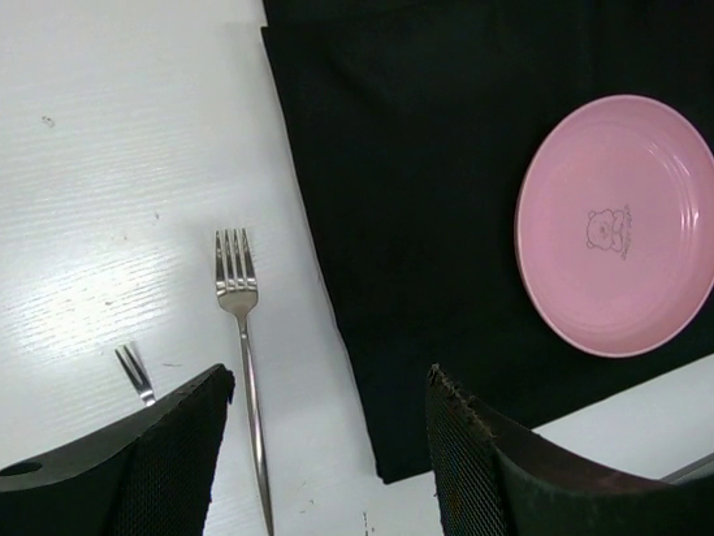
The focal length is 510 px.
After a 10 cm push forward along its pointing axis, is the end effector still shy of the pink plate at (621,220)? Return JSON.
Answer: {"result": true}
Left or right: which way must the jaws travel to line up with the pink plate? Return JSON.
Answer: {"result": "right"}
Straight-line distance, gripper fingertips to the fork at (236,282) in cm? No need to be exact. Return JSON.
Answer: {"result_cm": 21}
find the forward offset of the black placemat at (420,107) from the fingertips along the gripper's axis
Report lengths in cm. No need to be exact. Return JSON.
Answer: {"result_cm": 26}
